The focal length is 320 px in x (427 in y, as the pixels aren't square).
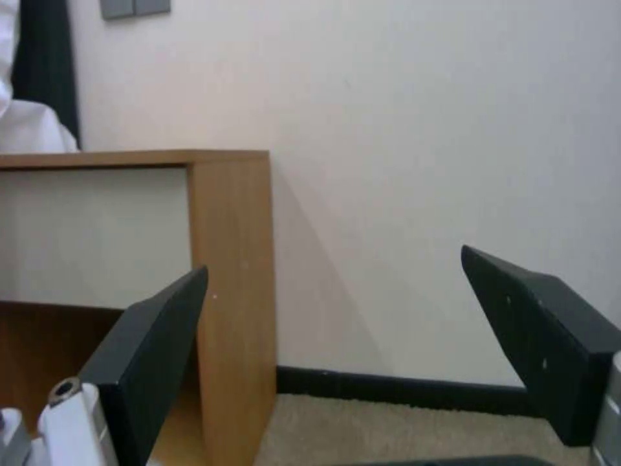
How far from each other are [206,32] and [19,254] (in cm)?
48.4

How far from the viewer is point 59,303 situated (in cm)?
46.3

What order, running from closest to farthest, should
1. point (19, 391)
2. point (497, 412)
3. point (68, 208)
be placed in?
1. point (68, 208)
2. point (19, 391)
3. point (497, 412)

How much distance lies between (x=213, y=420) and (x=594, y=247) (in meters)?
0.77

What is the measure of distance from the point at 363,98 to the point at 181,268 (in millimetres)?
460

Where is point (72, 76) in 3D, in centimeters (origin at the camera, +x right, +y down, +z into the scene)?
(-58.4, -29.0, 76.2)

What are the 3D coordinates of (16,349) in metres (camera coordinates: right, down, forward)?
(-0.514, 0.151, 0.544)

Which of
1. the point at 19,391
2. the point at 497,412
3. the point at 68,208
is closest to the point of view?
the point at 68,208

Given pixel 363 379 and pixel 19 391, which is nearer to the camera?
pixel 19 391

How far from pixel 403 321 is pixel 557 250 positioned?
336 millimetres

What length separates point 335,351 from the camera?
768 mm

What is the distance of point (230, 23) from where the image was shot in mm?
698

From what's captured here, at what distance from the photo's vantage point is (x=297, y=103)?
0.70 meters

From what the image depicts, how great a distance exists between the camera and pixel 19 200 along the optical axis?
44.3 centimetres

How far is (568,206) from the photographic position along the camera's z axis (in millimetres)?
638

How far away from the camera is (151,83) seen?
0.74 metres

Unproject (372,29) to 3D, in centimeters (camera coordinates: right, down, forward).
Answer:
(12.9, -32.1, 65.3)

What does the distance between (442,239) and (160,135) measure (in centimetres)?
68.5

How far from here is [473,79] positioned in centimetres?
63.5

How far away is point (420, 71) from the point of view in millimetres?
649

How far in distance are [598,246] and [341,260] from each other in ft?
1.74

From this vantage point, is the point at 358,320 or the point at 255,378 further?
the point at 358,320
